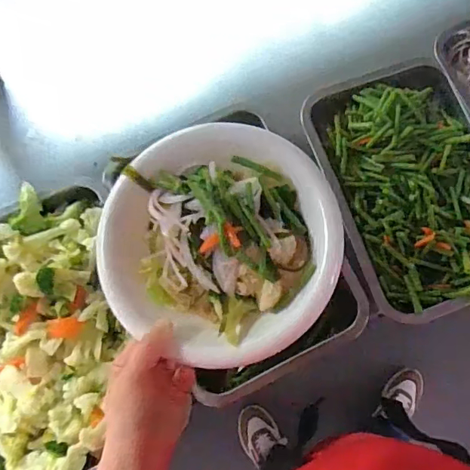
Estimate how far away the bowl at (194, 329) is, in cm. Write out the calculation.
Endpoints: (96, 245), (345, 245)
True size: about 21.7 cm
Apparent size = 345 - 96 = 249 px
Focal length: about 480 px
Depth = focal length * true size / apparent size = 480 * 21.7 / 249 = 41.8 cm
